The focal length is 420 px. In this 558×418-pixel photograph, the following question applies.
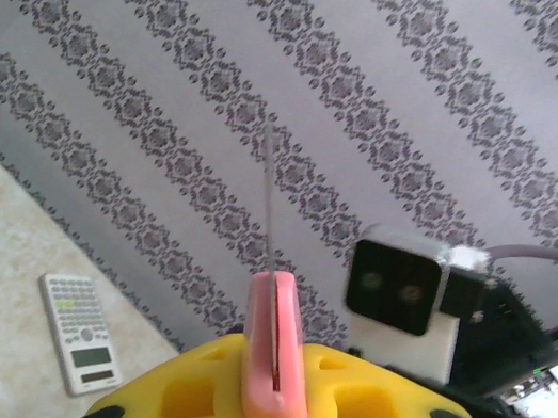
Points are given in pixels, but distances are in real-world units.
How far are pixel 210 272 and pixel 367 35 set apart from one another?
45.0 centimetres

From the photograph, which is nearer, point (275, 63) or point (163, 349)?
point (275, 63)

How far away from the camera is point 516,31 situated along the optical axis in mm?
563

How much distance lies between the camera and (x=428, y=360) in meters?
0.202

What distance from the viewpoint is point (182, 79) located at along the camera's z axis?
2.070 ft

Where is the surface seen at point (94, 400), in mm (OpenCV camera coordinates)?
(-236, 245, 528)

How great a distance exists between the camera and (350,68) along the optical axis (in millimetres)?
600

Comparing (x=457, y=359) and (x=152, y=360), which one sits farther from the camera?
(x=152, y=360)

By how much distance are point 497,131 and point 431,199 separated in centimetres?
13.4

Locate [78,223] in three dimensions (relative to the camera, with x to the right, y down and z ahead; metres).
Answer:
(-0.350, 0.025, 0.723)

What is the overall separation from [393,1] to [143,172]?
1.481 ft

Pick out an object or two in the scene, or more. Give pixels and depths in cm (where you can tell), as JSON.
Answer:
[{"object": "thin blade", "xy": [269, 196]}, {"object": "calculator", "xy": [80, 332], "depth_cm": 55.7}]

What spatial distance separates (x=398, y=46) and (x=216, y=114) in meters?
0.281

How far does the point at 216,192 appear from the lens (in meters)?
0.682

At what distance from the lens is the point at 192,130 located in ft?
2.146

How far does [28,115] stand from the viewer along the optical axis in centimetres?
67.2

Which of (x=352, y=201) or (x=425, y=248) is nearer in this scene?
(x=425, y=248)

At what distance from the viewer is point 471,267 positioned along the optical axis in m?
0.186
